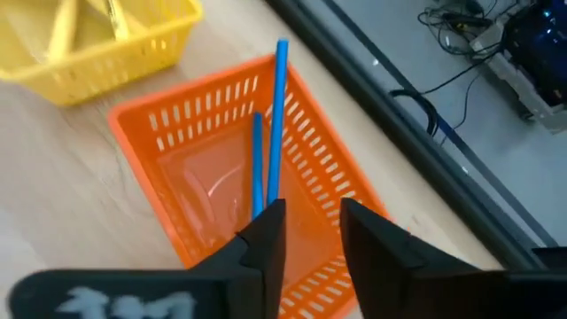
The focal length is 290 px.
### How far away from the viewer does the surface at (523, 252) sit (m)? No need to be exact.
0.26

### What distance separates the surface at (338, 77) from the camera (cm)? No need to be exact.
27

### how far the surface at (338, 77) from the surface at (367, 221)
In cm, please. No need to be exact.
21

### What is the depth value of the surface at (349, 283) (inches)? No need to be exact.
7

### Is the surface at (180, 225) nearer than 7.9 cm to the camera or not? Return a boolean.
false

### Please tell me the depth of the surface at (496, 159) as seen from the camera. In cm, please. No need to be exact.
163

